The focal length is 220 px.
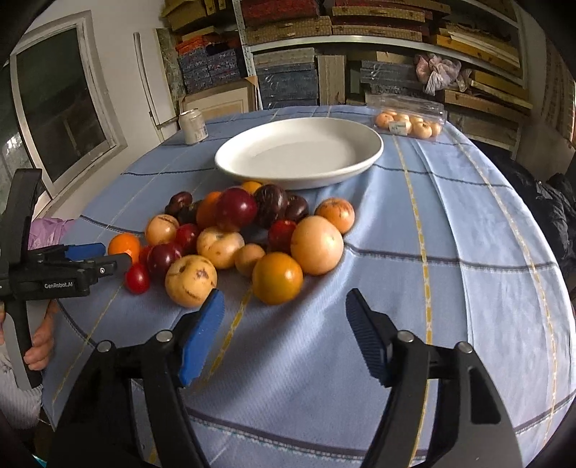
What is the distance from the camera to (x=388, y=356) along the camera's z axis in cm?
6.4

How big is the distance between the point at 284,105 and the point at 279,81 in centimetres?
17.4

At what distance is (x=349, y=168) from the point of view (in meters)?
0.230

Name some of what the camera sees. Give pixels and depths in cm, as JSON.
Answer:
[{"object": "fruits", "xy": [250, 259], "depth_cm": 17.8}, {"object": "white plate", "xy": [298, 151], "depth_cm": 35.3}]

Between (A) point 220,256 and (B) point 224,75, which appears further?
(B) point 224,75

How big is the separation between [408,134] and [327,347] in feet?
1.469

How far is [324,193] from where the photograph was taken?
265 millimetres

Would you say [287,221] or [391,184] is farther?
[391,184]

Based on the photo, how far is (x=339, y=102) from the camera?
119.8 centimetres

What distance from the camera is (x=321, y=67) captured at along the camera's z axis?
1.055 m

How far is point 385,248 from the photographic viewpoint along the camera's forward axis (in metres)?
0.192

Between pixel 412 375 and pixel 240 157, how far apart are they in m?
0.372

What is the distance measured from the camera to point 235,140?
0.369 metres

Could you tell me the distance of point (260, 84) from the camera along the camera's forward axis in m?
1.217

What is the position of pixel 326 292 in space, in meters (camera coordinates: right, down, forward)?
(0.033, 0.043, 0.167)

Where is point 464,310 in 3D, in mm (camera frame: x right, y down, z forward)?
(149, 61, 130)

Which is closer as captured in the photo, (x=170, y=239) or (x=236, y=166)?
(x=170, y=239)

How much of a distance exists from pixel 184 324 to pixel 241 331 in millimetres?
85
